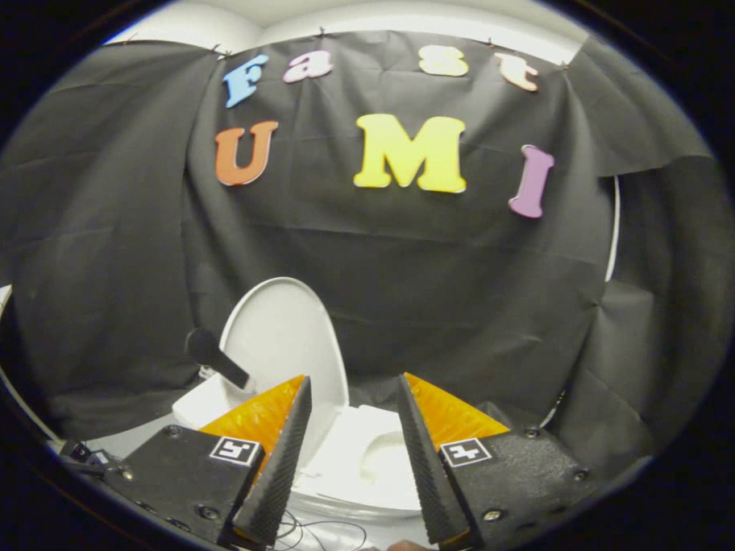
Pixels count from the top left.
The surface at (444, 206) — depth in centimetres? About 87.8cm
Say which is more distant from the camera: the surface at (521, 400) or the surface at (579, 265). The surface at (521, 400)
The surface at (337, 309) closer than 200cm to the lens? Yes
